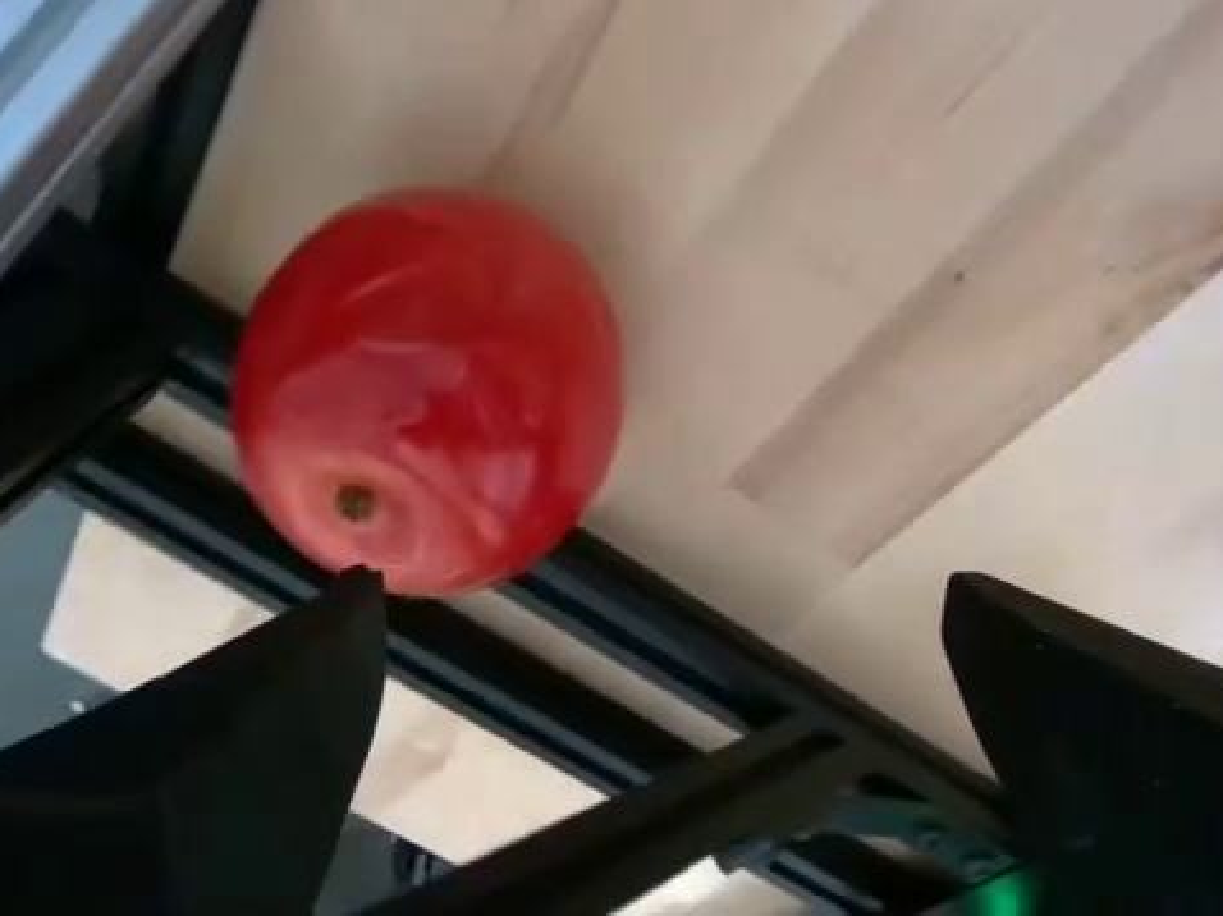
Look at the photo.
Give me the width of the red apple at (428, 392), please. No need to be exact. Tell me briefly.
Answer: Close to 8 cm.
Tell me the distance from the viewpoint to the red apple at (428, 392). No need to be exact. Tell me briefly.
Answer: Estimated at 15 cm.
